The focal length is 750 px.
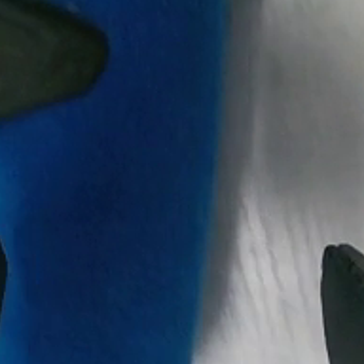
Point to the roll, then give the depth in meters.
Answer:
(160,277), 0.178 meters

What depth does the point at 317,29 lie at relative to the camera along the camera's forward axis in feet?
0.62

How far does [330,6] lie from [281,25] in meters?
0.01

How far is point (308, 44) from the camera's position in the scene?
19.1 centimetres

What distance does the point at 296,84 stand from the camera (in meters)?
0.20

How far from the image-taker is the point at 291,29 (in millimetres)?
191

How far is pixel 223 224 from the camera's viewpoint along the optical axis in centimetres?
21.1

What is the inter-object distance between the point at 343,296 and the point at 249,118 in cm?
8.2

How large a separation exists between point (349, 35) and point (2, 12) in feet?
0.29

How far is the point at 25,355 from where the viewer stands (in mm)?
177

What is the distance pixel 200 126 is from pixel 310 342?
78 mm

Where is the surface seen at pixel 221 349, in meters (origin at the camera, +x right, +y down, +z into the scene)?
(0.012, 0.050, 0.222)

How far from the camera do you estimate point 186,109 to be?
0.17m

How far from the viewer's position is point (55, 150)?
0.16m

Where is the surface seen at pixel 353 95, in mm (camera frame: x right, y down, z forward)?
(44, -22, 192)
